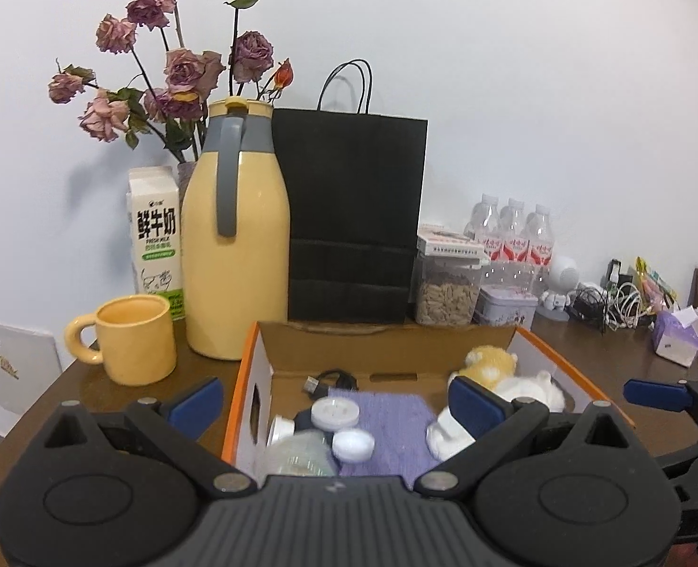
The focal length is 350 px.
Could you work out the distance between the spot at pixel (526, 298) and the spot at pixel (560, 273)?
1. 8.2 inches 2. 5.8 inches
2
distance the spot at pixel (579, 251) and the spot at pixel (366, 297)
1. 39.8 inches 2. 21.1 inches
2
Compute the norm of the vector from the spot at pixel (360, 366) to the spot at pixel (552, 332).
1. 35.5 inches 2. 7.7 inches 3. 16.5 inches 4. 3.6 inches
3
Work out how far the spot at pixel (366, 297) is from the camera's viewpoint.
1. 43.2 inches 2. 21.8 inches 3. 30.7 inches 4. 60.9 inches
2
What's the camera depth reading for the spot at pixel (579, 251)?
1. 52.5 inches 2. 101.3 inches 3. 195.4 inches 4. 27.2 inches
4
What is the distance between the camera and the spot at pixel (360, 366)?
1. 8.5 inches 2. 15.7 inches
2
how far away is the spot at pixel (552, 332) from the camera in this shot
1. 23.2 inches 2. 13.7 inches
1
